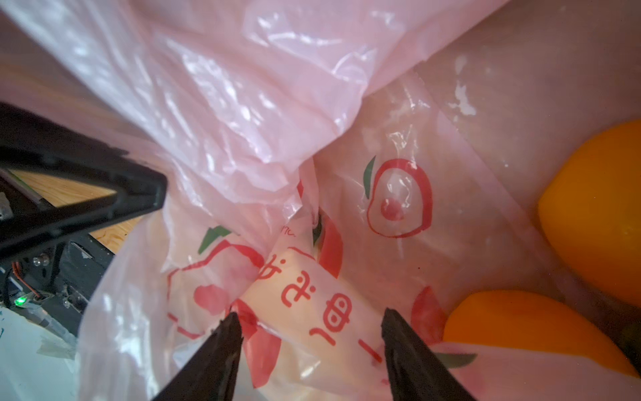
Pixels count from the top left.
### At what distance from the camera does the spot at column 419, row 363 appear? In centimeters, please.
7

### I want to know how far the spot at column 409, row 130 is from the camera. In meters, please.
0.14

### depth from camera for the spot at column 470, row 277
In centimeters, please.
14

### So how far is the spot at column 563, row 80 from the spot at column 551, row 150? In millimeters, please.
33

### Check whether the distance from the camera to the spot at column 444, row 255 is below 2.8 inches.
Nope

